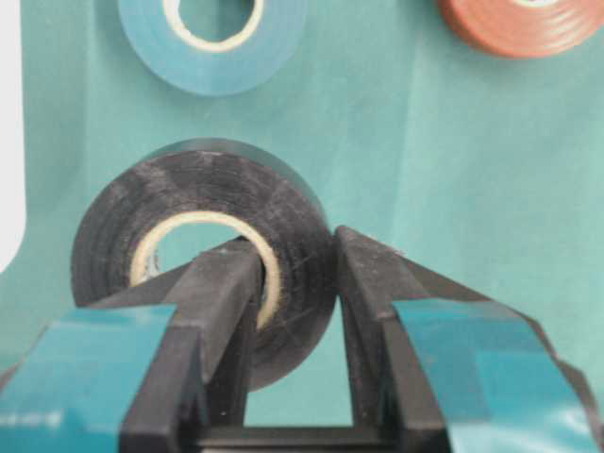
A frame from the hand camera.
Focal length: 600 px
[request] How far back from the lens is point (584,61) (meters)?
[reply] 0.263 meters.
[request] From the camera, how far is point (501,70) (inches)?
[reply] 10.3 inches.
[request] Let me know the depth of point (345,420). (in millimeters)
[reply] 291 millimeters.
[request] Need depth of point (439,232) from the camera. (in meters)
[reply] 0.274 meters.
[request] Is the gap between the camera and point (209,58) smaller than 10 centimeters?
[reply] No.
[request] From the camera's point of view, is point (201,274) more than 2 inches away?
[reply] Yes.
